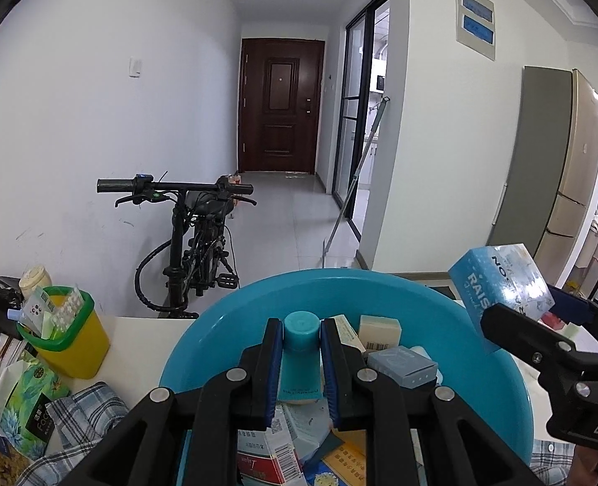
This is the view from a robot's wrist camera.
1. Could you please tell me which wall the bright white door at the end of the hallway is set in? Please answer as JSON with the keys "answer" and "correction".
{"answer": "It is set in the far wall at the end of the hallway.", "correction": "The door is dark reddish-brown, not bright white."}
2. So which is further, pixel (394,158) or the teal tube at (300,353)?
pixel (394,158)
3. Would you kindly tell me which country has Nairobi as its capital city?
Kenya
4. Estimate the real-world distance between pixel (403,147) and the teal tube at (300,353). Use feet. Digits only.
4.5
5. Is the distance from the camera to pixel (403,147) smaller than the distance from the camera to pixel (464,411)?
no
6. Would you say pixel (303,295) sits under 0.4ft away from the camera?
no
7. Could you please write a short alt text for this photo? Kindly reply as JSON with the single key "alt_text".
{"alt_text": "Black robotic grippers work around a large round basin of small packages in a white-walled home, with a hallway behind."}
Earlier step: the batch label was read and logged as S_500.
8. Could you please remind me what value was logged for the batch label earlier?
The batch label was logged as S_500.
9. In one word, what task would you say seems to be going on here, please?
Sorting
